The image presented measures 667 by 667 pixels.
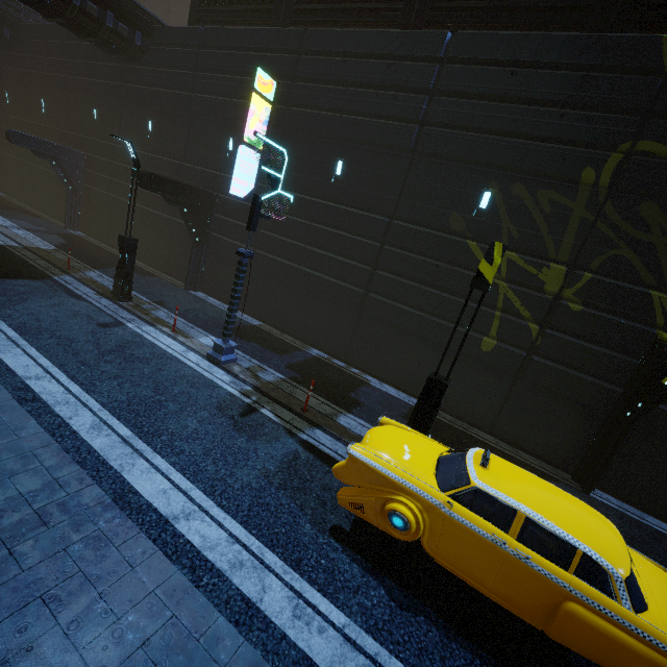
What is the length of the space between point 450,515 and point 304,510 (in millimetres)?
2633

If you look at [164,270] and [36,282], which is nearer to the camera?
[36,282]

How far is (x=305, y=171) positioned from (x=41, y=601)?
47.0 feet

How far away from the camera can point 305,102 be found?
13.4 meters

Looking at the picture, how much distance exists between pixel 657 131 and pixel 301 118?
11441mm

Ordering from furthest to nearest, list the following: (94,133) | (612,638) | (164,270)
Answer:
(94,133) > (164,270) > (612,638)

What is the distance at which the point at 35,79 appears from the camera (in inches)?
901

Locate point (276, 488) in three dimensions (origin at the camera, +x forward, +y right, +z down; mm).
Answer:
(6398, -1090, 2969)

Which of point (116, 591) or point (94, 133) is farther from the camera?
point (94, 133)

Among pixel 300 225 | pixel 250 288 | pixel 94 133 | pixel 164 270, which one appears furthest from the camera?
pixel 94 133

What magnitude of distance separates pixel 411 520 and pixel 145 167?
2145cm

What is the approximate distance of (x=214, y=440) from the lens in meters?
7.14

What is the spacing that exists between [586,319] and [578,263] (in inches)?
66.7

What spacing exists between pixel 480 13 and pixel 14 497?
16801 millimetres

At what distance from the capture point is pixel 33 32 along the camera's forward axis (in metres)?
22.4

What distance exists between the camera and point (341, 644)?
4.27 metres

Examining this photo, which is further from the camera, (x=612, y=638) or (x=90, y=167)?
(x=90, y=167)

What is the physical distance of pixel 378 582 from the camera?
5219mm

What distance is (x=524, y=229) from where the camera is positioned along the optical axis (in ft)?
34.5

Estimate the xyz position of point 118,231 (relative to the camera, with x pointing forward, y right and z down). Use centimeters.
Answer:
(2064, -1332, -629)

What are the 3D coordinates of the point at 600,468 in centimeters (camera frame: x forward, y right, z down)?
(947, 759, 383)

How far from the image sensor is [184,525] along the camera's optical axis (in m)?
5.14

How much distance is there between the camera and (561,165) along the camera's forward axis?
973cm
